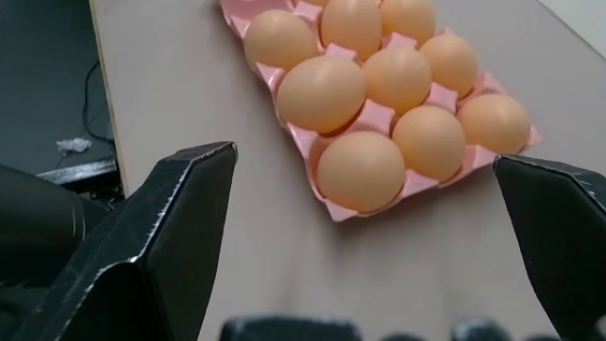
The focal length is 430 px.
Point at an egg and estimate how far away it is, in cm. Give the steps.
Position in the image: (361, 170)
Edges: (322, 152), (400, 187)
Apparent span = √((400 − 322)² + (187 − 152)²) = 85 px
Real span ≈ 4.1 cm
Distance = focal length × real span / apparent span = 430 × 4.1 / 85 = 20.7 cm
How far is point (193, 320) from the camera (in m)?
0.071
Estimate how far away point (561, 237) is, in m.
0.077
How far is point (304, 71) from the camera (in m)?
0.221
